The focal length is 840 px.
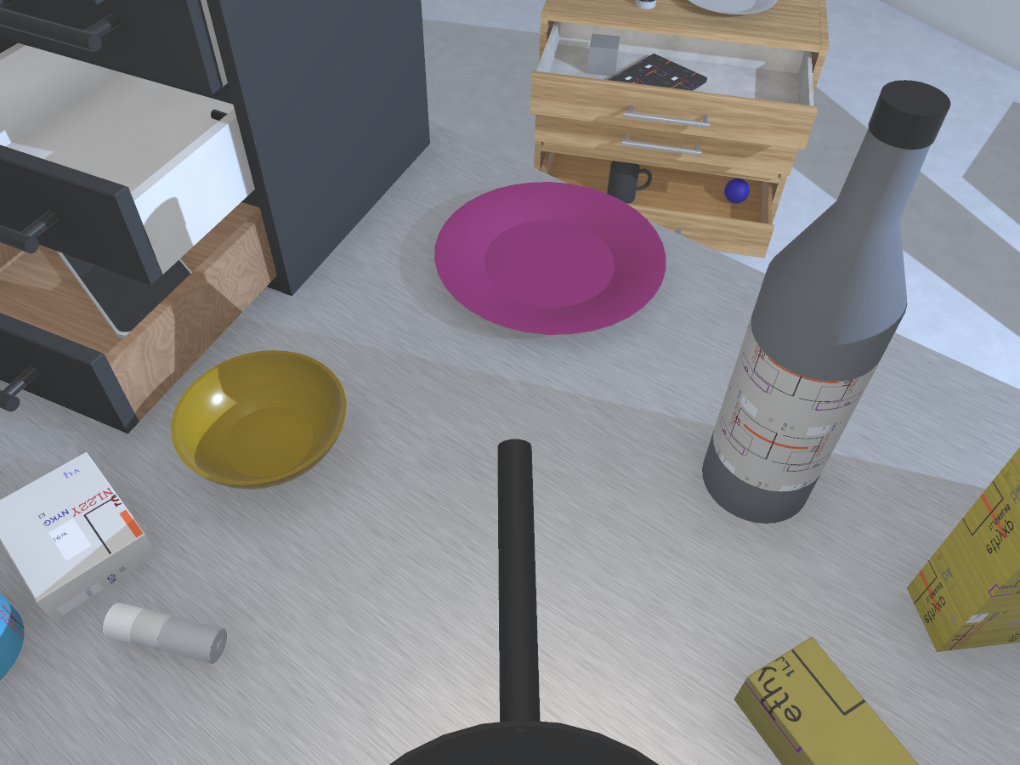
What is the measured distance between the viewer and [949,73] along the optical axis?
275.4cm

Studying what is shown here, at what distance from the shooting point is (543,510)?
58.4cm

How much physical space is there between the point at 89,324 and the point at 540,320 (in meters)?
0.36

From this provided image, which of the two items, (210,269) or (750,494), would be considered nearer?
(750,494)

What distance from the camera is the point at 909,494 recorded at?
598mm

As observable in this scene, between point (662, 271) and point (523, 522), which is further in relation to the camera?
point (662, 271)

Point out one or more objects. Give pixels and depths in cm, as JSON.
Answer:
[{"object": "battery", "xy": [165, 632], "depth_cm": 50.0}, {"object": "bowl", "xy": [258, 419], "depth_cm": 62.6}]

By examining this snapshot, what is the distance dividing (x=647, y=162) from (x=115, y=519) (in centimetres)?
169.9

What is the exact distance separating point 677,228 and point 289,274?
1.38m

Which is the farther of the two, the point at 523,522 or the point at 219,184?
the point at 219,184

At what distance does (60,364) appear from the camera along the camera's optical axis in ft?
1.86

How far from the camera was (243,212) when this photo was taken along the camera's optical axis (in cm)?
77.0

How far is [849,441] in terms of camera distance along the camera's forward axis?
0.63m

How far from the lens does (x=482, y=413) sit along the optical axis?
0.64m

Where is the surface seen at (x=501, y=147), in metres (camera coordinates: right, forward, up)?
(-0.026, 2.434, 0.681)

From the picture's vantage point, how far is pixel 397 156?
32.04 inches

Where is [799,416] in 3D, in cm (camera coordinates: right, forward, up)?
(16.9, 49.2, -2.0)

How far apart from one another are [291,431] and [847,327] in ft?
1.27
